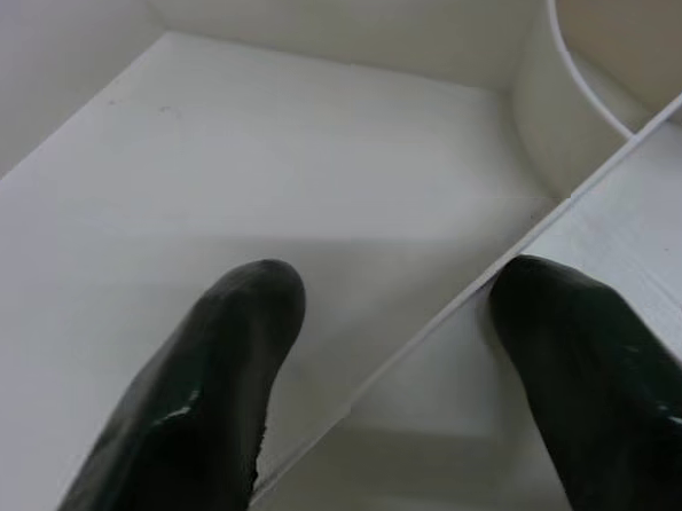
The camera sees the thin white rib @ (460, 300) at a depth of 10 cm.
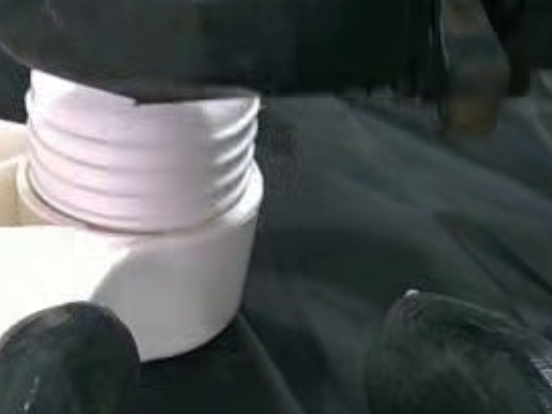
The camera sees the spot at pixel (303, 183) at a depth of 27 cm.
